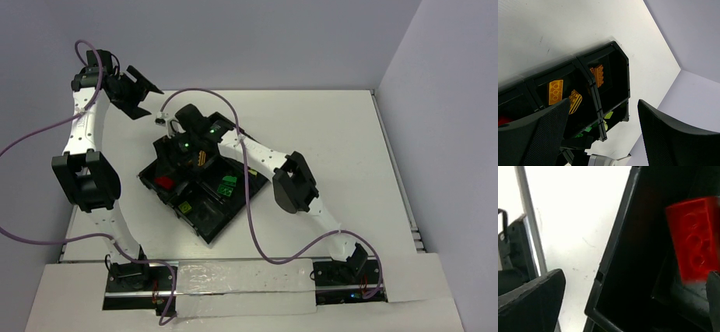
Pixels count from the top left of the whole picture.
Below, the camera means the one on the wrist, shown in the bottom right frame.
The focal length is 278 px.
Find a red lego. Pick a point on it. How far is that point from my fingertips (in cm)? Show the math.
Where the fingertips would meet: at (633, 275), depth ≈ 14.9 cm
Red lego: at (697, 239), depth ≈ 21.4 cm
Forward = object depth − fingertip depth = 21.4 − 14.9 = 6.5 cm
Right of the fingertips ≈ 4.6 cm
Down from the fingertips ≈ -2.0 cm
Distance = √(forward² + right² + down²) = √(6.5² + 4.6² + (-2.0)²) = 8.2 cm
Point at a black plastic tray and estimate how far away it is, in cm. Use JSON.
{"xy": [642, 215], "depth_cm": 21.4}
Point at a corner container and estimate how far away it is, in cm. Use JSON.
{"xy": [624, 207], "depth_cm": 20.0}
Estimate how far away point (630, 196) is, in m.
0.198
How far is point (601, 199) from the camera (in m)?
0.329
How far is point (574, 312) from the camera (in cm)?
35.8
